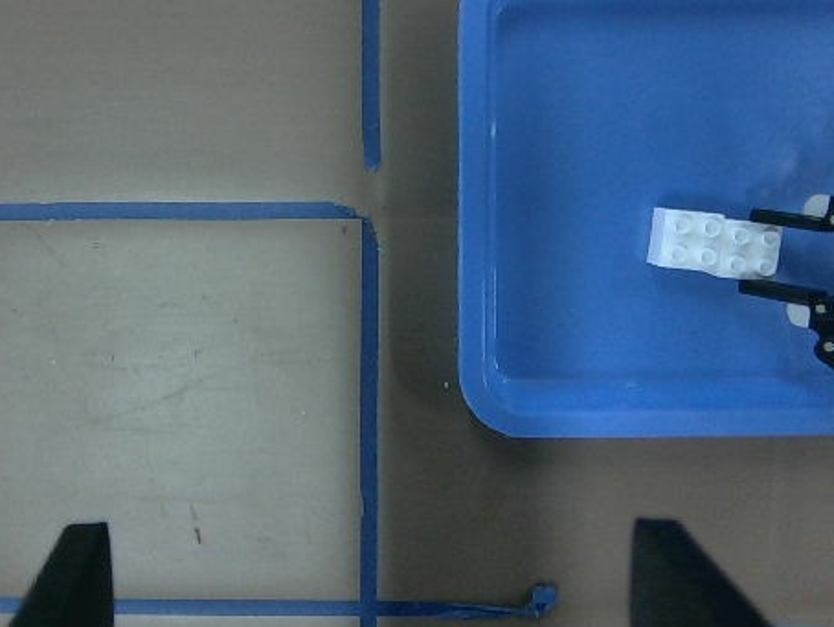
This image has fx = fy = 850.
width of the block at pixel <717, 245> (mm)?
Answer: Around 33 mm.
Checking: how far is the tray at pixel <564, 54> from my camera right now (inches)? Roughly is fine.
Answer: Around 19 in.
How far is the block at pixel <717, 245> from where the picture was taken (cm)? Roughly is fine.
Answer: Around 47 cm.
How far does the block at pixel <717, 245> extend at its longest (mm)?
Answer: Around 69 mm.
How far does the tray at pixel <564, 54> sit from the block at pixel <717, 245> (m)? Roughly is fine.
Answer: Around 0.13 m.
